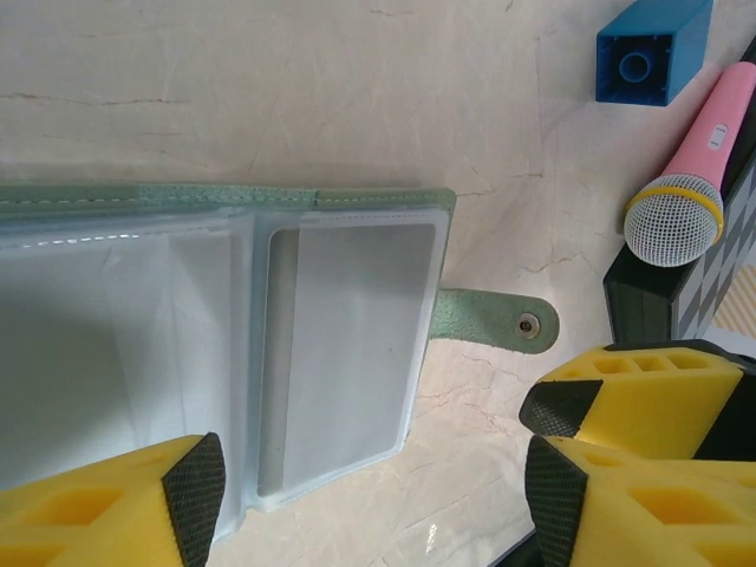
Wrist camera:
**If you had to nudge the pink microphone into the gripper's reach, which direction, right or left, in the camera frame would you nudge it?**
Left.

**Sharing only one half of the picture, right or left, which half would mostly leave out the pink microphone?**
Left.

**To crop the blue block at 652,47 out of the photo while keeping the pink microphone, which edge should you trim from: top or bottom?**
Top.

